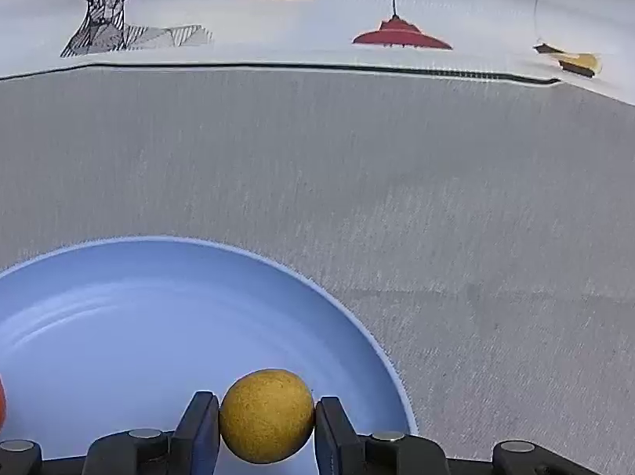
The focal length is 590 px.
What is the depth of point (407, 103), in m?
0.374
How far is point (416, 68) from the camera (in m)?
0.407
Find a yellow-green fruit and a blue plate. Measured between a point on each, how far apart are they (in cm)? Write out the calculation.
Yellow-green fruit: pixel (266, 409), depth ≈ 13.9 cm
Blue plate: pixel (101, 339), depth ≈ 23.7 cm
Difference across the image ≈ 6.9 cm
Depth difference = 23.7 − 13.9 = 9.8 cm
Total distance = √(difference across the image² + depth difference²) = √(6.9² + 9.8²) = 12.0 cm
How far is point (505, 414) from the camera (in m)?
0.217
